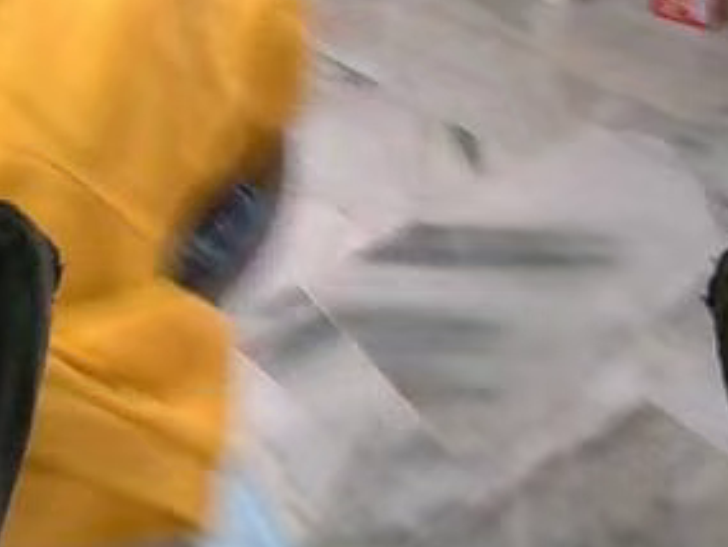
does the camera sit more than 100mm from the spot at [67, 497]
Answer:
yes
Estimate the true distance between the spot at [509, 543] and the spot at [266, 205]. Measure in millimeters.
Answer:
751mm
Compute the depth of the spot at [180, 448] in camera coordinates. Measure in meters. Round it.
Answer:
0.29m
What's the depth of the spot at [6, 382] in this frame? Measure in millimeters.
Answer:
87mm
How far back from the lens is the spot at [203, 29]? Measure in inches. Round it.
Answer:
13in
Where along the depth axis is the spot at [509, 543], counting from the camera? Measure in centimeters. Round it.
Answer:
104cm
